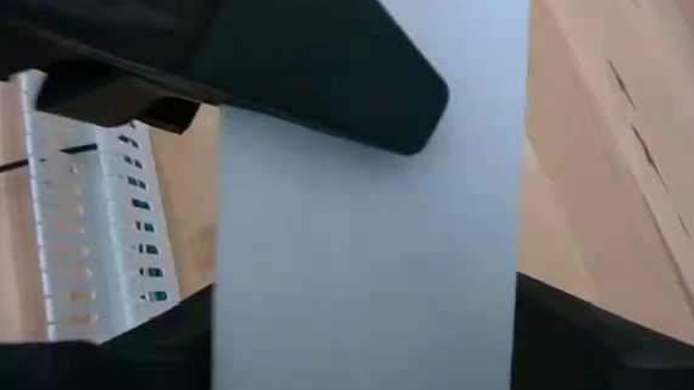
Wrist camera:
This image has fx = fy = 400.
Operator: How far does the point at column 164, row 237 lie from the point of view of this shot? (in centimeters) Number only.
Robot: 25.2
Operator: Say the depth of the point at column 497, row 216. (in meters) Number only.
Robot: 0.074
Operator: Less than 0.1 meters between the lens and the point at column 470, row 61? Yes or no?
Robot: Yes.
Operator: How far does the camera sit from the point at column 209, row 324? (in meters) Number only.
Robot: 0.065
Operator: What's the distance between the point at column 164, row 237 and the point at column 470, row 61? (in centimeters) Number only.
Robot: 23.5
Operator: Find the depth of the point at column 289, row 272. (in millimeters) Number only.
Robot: 70
